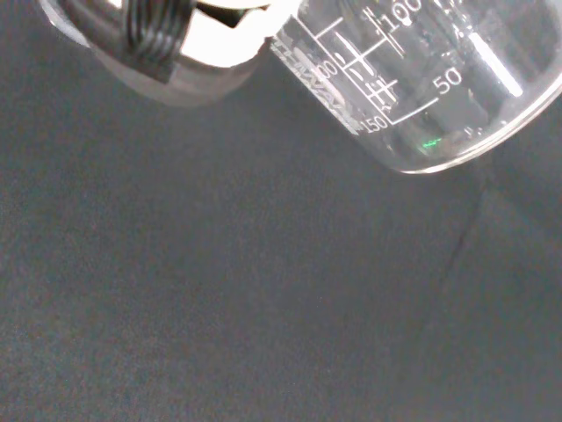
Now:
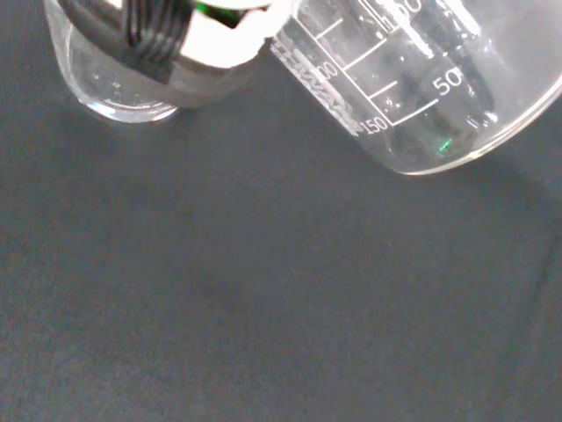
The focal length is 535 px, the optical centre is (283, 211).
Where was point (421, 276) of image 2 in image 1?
[361, 234]
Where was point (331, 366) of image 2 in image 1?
[274, 309]
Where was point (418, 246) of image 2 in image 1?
[361, 206]
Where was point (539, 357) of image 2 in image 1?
[447, 311]
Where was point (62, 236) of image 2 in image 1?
[23, 164]
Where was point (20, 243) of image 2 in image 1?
out of view
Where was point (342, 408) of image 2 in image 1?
[280, 347]
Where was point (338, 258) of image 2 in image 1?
[290, 211]
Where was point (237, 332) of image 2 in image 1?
[191, 273]
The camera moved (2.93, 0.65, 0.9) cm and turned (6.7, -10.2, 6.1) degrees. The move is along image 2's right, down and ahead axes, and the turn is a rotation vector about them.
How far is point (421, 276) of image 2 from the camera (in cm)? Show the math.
In image 1: (361, 234)
Lens distortion: small
Without the rotation = (361, 234) rotated by (-6.7, 10.2, -6.1) degrees = (469, 286)
Shift in x = 469 − 421 = 48 px
Pixels from centre = 469 − 283 = 186 px
Depth = (focal length × move right − pixels from centre × move ahead) ÷ shift = (535 × 2.93 − 186 × 0.9) ÷ 48 = (1567.55 − 167.4) ÷ 48 = 1400.15 ÷ 48 = 29.2 cm
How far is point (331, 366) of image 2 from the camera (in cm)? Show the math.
In image 1: (274, 309)
Lens distortion: small
Without the rotation = (274, 309) rotated by (-6.7, 10.2, -6.1) degrees = (386, 373)
Shift in x = 386 − 331 = 55 px
Pixels from centre = 386 − 283 = 103 px
Depth = (focal length × move right − pixels from centre × move ahead) ÷ shift = (535 × 2.93 − 103 × 0.9) ÷ 55 = (1567.55 − 92.7) ÷ 55 = 1474.85 ÷ 55 = 26.8 cm
